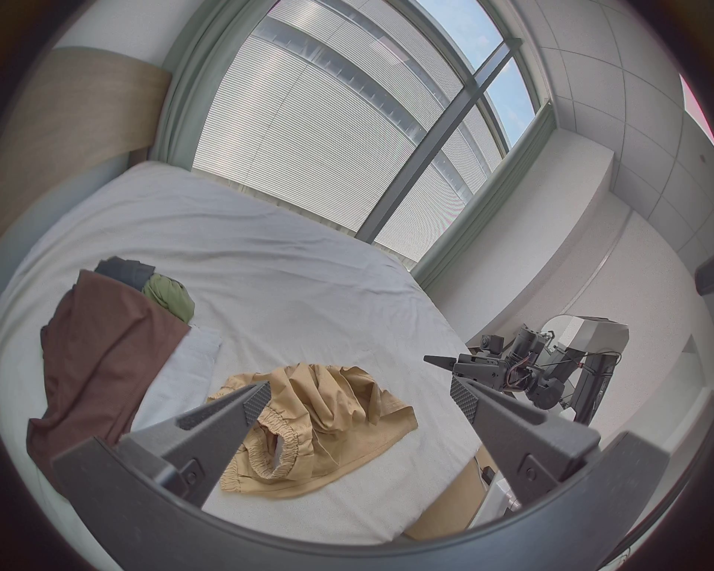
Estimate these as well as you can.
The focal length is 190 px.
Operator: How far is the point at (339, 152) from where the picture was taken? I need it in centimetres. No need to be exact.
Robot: about 114 centimetres
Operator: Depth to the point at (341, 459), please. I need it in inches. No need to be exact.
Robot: about 11 inches
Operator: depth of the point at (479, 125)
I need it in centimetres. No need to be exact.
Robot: about 121 centimetres
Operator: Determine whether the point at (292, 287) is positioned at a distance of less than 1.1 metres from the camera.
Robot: yep
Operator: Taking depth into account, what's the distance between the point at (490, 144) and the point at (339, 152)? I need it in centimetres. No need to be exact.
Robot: about 149 centimetres
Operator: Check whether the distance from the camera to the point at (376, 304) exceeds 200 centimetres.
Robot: nope
